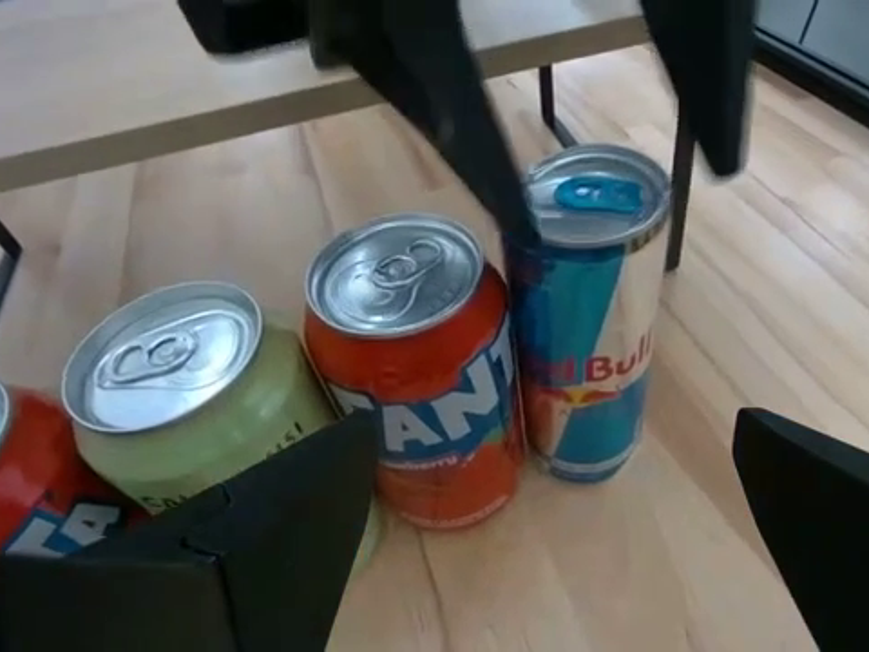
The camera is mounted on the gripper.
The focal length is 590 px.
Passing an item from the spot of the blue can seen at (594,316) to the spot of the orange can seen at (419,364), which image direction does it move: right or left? left
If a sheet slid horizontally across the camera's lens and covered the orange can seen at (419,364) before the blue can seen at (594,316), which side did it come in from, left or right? left
